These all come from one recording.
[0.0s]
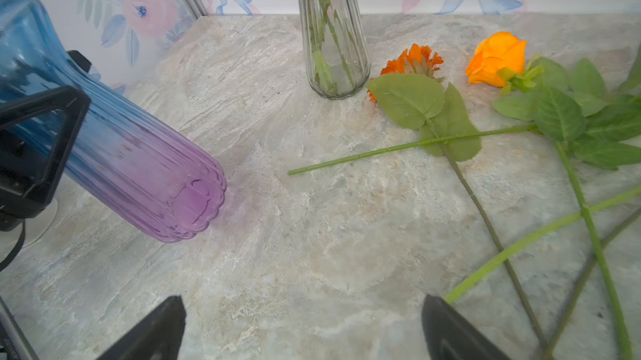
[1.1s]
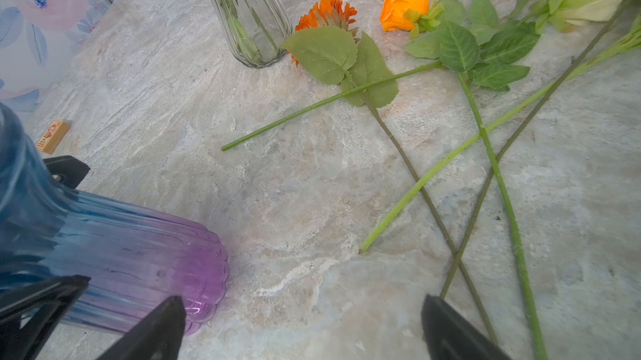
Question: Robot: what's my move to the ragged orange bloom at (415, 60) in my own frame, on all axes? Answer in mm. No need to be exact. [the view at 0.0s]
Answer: 140 millimeters to the right, then 58 millimeters up, then 292 millimeters forward

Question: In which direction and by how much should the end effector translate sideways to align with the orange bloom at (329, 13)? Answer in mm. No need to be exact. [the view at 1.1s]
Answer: 26 millimeters to the right

